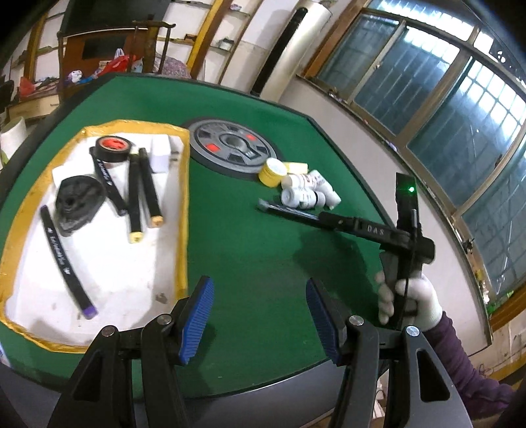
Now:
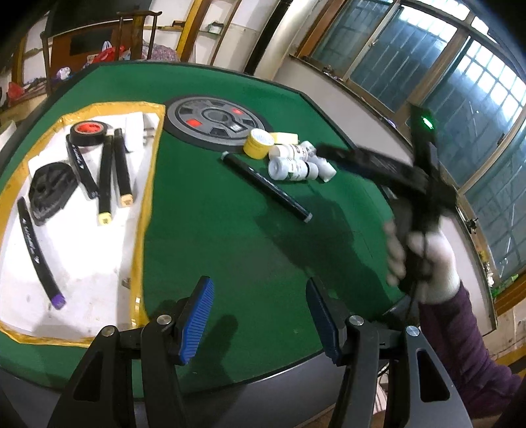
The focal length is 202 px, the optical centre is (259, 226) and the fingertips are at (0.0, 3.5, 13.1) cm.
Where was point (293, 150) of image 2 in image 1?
[304, 180]
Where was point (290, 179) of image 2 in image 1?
[301, 207]
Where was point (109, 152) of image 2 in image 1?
[136, 171]
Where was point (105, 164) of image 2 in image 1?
[133, 183]
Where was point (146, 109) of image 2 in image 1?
[171, 132]
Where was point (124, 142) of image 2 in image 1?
[150, 163]
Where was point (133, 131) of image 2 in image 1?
[160, 153]
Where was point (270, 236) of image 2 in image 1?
[284, 258]
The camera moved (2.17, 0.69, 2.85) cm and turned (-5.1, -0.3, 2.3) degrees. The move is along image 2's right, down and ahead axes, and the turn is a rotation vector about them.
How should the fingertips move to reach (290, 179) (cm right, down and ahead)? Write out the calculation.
In image 1: (301, 207)
Lens distortion: small
Corrected for the turn = (301, 207) rotated by (5.1, 0.3, -2.3) degrees = (301, 187)
Disparity in x = 301 - 290 = 11 px
Pixels from centre = 301 - 259 = 42 px
Depth = (focal length * move right - pixels from centre * move ahead) / disparity = (202 * 2.17 - 42 * 2.85) / 11 = (438.34 - 119.7) / 11 = 318.64 / 11 = 29.0 cm
Right of the camera ~ 4.5 cm
Down from the camera ~ -7.0 cm
From the fingertips = (right, down, depth) - fingertips = (4.5, -7.0, 29.0) - (0.0, 3.5, 13.1) = (4.5, -10.5, 15.9) cm
Between the fingers? no
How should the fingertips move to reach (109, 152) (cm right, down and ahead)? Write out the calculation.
In image 1: (136, 171)
Lens distortion: too large to triangulate
Depth ~ 18.0 cm
Right of the camera ~ -18.0 cm
Down from the camera ~ -8.9 cm
From the fingertips = (right, down, depth) - fingertips = (-18.0, -8.9, 18.0) - (0.0, 3.5, 13.1) = (-18.0, -12.4, 4.9) cm
Between the fingers? no
